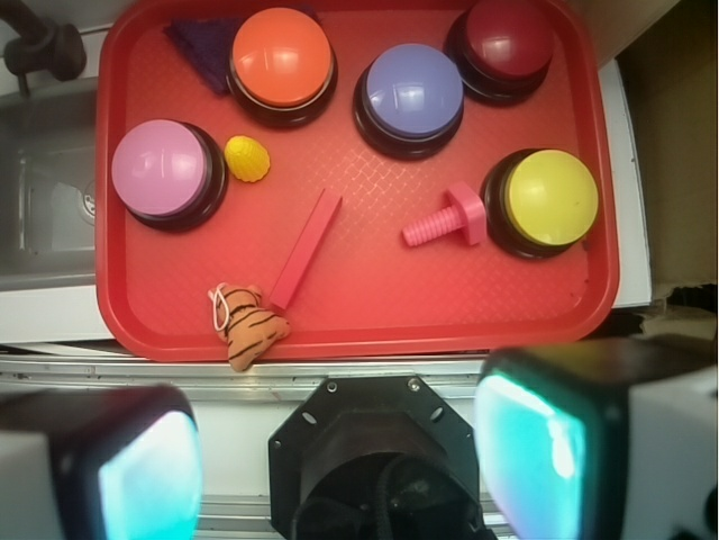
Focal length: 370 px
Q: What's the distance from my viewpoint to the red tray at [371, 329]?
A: 29.0 centimetres
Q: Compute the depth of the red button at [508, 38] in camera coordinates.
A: 27.2 centimetres
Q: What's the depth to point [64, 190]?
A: 28.5 centimetres
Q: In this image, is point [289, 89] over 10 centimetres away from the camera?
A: yes
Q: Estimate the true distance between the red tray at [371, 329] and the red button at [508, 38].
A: 24.9 centimetres
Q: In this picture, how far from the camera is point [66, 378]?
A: 27.8 centimetres
